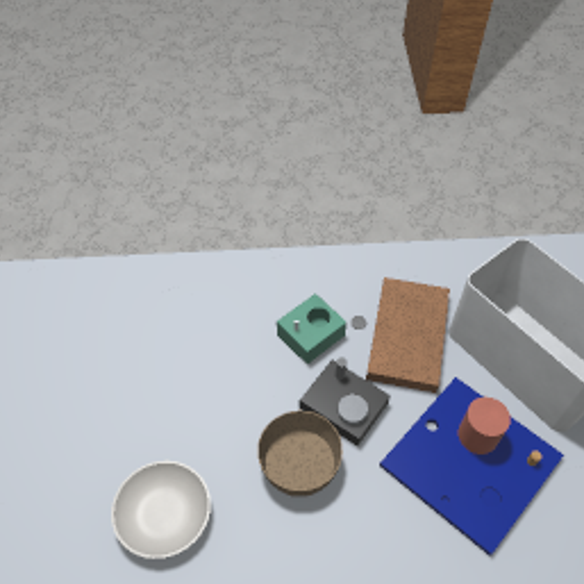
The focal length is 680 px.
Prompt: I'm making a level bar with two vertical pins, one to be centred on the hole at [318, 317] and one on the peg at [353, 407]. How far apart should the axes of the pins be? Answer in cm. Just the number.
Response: 13.3

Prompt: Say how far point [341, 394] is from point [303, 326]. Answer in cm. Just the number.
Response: 10.2

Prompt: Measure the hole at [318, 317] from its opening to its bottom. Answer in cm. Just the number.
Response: 2.5

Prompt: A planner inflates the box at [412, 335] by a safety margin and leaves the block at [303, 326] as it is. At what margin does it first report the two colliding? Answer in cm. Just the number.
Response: 3.6

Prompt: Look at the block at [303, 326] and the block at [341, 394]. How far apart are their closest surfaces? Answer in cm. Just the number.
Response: 2.3

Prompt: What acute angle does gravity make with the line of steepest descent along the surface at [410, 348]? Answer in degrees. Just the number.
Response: 90

